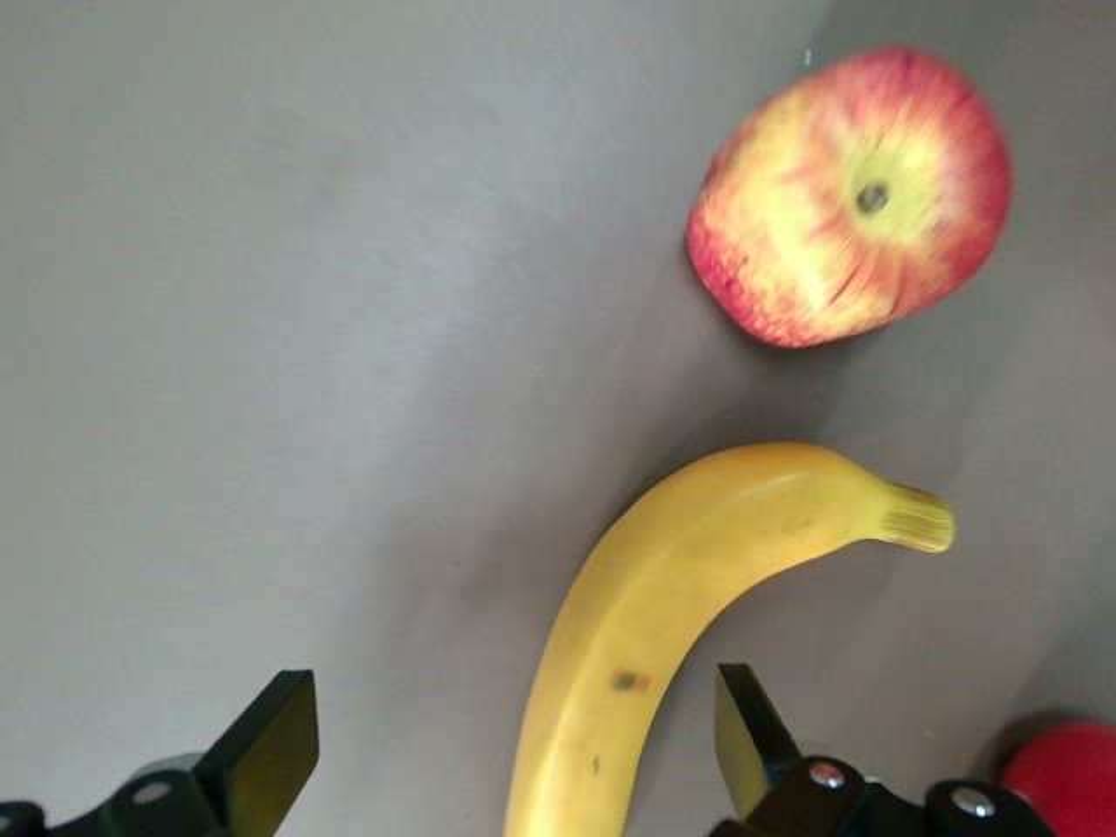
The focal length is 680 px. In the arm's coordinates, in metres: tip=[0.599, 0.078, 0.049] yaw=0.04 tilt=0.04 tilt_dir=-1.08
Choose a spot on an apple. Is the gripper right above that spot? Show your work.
Apple: pixel (853, 196)
Going straight down, the gripper lands at: (529, 594)
Error right in the image ≈ 0.078 m
Error up in the image ≈ 0.113 m
Image right, in the arm's axes = (cos(yaw), sin(yaw)) = (cos(0.04), sin(0.04)) = (0.999, 0.040)
Image up, in the arm's axes = (-sin(yaw), cos(yaw)) = (-0.040, 0.999)
Move = error right · image right + error up · image up = 0.078 · (0.999, 0.040) + 0.113 · (-0.040, 0.999) = (0.073, 0.116) m
New position = tip + move = (0.599, 0.078) + (0.073, 0.116) = (0.672, 0.194) m
Distance to move = √(0.073² + 0.116²) = 0.137 m
Lined up (within 0.02 m)? 0.137 ≥ 0.02, so no
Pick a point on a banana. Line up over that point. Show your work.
Banana: pixel (672, 647)
Going straight down, the gripper lands at: (529, 594)
Error right in the image ≈ 0.041 m
Error up in the image ≈ -0.004 m
Image right, in the arm's axes = (cos(yaw), sin(yaw)) = (cos(0.04), sin(0.04)) = (0.999, 0.040)
Image up, in the arm's axes = (-sin(yaw), cos(yaw)) = (-0.040, 0.999)
Move = error right · image right + error up · image up = 0.041 · (0.999, 0.040) + (-0.004) · (-0.040, 0.999) = (0.041, -0.002) m
New position = tip + move = (0.599, 0.078) + (0.041, -0.002) = (0.640, 0.076) m
Distance to move = √(0.041² + (-0.002)²) = 0.041 m
Lined up before the move (within 0.02 m)? 0.041 ≥ 0.02, so no
